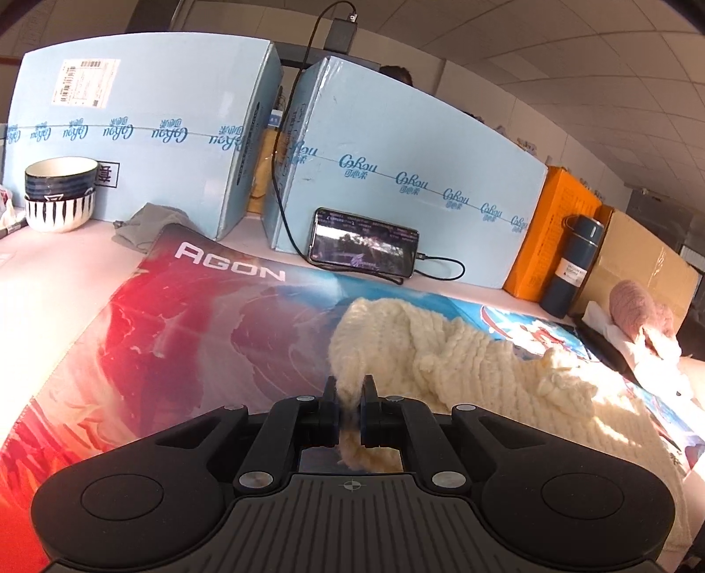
**Could you tell me how far apart the point at column 551, row 102 and the point at column 90, row 447 really are? [inches] A rough figure will do. Reply in plain English.**
182 inches

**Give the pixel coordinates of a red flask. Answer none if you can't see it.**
none

**camera distance: the satin-finish flask less than the point at column 273, row 62? Reply YES or NO. Answer none if you can't see it.**
NO

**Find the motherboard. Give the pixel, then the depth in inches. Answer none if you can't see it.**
none

